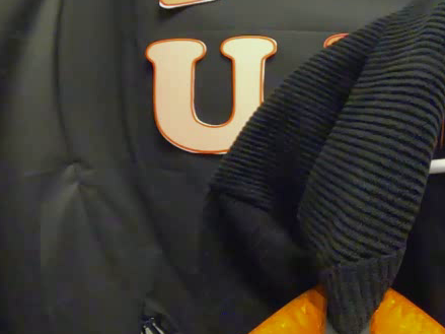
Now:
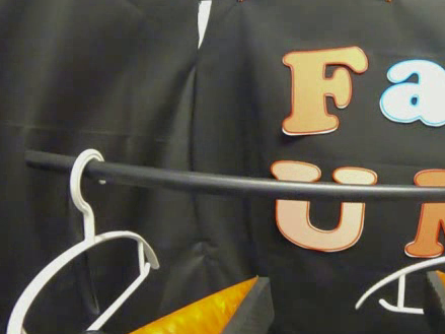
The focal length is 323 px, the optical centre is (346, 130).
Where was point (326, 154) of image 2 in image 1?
[213, 26]
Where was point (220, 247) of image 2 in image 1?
[97, 169]
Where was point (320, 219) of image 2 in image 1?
[209, 110]
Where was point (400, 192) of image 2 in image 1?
moved
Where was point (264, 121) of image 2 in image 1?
[140, 1]
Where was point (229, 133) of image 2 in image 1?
[102, 25]
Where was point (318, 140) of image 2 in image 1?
[203, 11]
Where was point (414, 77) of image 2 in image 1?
out of view
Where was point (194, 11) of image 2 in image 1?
out of view
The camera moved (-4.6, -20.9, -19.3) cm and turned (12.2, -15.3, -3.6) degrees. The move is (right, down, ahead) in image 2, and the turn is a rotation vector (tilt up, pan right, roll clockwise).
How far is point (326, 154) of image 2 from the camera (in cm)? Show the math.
In image 1: (213, 26)
Lens distortion: too large to triangulate
Depth by eye ≈ 96.9 cm
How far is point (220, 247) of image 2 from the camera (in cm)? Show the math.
In image 1: (97, 169)
Lens distortion: too large to triangulate
Depth by eye ≈ 92.6 cm
